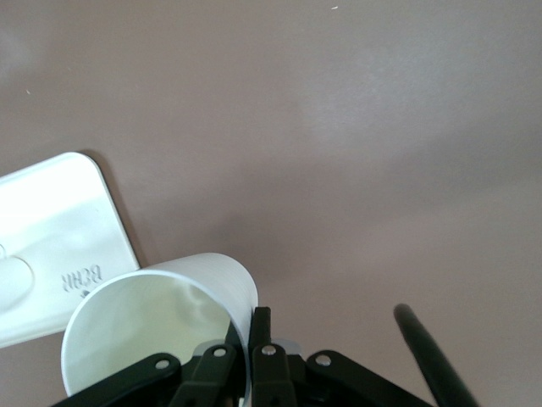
I want to know how far the surface at (102, 296) is from the surface at (417, 250). 13.5 inches.
Work out whether the surface at (395, 259) or the surface at (102, 296) is the more distant one. The surface at (395, 259).
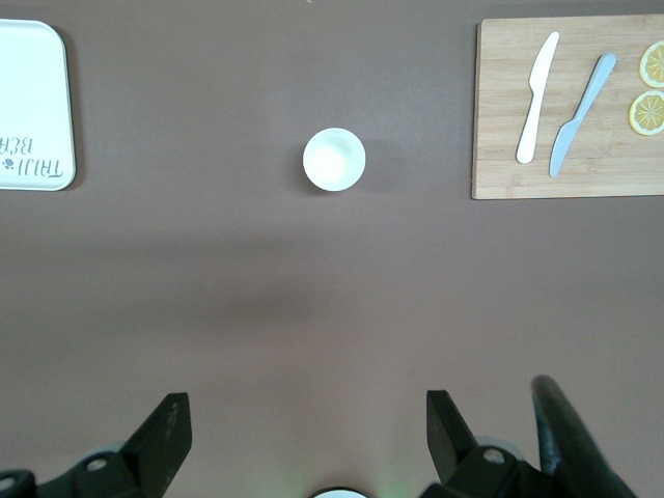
I want to know how far the surface at (339, 107) is from the surface at (331, 301). 11.1 inches.
